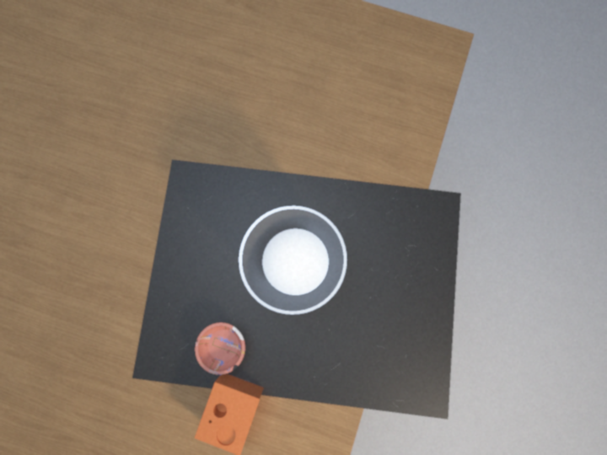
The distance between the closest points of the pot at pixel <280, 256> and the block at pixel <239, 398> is 15.4 cm.
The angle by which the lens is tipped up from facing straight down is 8 deg.
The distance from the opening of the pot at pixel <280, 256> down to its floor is 13.2 cm.
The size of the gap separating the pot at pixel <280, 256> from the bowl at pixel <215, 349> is 8.2 cm.
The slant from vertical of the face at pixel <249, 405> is 90 deg.
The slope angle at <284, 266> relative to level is 0 deg.
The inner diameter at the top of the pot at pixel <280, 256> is 14.8 cm.
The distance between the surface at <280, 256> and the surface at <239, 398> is 24.4 cm.
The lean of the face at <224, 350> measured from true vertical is 90 deg.
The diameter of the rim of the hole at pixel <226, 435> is 3.1 cm.
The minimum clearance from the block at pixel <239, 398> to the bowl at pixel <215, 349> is 0.6 cm.
